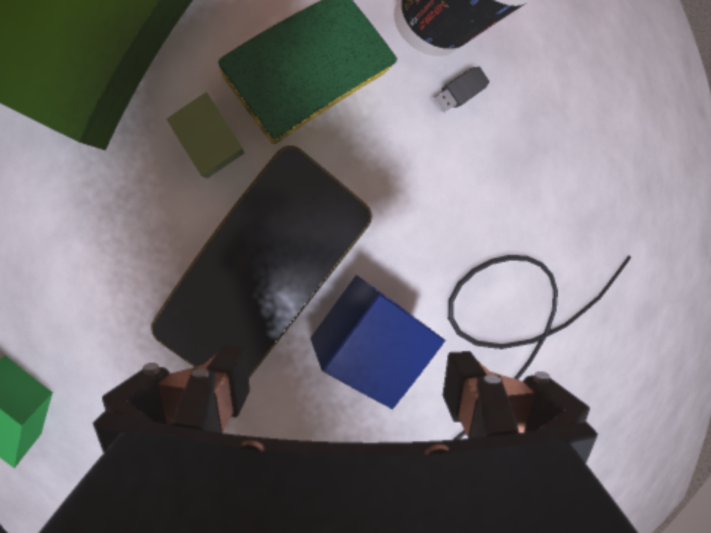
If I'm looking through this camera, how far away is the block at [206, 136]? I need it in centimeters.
That's 17.7 cm.
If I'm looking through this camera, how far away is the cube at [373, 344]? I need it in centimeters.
That's 18.9 cm.
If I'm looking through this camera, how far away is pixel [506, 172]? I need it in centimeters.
That's 24.7 cm.
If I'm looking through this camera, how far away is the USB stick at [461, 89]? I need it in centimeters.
That's 21.8 cm.
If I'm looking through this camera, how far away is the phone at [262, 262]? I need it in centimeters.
That's 21.0 cm.
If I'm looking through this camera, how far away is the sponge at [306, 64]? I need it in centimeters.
That's 17.8 cm.
